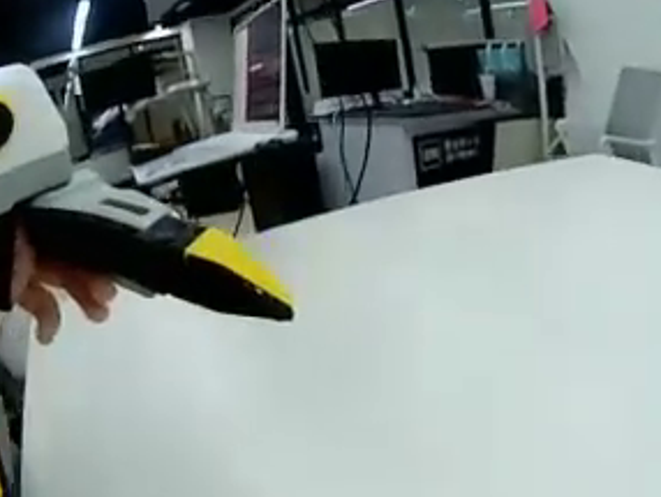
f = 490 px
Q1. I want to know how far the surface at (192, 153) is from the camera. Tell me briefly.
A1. About 33.4 inches.

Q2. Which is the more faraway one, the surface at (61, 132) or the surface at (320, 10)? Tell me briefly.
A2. the surface at (320, 10)

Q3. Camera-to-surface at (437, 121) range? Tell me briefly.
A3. Looks like 84.8 inches.

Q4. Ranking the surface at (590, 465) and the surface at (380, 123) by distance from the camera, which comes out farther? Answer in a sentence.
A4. The surface at (380, 123) is further.

